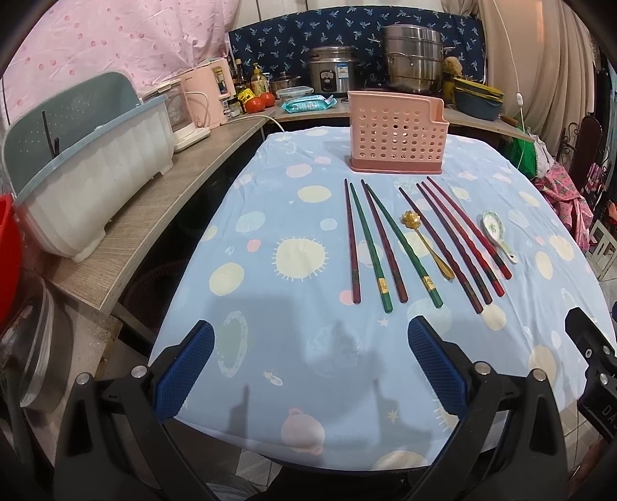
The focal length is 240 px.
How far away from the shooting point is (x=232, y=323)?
0.23 m

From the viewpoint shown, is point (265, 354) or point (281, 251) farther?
point (281, 251)

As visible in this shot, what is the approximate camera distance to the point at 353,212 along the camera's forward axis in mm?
333

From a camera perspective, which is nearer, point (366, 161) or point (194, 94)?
point (366, 161)

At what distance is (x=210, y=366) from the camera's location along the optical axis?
197mm

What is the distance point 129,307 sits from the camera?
1.494 ft

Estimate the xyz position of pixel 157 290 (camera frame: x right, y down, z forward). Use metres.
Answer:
(-0.417, 0.110, 0.548)

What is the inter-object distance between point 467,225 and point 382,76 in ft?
3.95

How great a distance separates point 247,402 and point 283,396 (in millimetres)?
33

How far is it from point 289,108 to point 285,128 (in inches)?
3.16

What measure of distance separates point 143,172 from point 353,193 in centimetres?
41.0

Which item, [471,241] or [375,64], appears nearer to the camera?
[471,241]

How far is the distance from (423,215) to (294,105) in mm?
686

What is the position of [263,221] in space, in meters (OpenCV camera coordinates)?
(-0.067, -0.041, 0.340)

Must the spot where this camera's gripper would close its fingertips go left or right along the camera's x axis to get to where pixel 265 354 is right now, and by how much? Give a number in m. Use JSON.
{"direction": "left", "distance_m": 0.041}

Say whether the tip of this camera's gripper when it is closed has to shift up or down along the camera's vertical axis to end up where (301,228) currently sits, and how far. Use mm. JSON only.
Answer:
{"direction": "up", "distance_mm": 64}

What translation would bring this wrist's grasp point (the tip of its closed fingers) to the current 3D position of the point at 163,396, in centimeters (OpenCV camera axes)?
(-4.9, 1.5, -7.3)

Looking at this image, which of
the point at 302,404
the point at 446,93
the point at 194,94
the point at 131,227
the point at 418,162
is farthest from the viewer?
the point at 446,93

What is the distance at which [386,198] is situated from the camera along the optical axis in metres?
0.35

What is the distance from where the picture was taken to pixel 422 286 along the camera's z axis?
235mm

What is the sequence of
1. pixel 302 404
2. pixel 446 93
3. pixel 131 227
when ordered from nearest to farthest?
1. pixel 302 404
2. pixel 131 227
3. pixel 446 93

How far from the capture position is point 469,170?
0.40 m

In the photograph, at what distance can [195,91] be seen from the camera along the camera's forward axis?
0.58 meters

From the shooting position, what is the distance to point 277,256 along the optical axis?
28.9 centimetres

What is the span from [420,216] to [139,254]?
39.9 cm

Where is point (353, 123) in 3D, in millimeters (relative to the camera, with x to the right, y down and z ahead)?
(76, -215, 360)

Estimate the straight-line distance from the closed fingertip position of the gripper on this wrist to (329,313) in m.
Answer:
0.10
